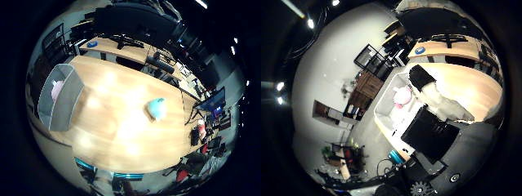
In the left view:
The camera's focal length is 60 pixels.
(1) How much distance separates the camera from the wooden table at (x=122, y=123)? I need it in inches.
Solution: I'd estimate 12.1 in.
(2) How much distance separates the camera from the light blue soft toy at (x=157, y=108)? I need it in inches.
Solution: I'd estimate 12.3 in.
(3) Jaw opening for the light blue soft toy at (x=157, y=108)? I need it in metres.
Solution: Looks like 0.103 m.
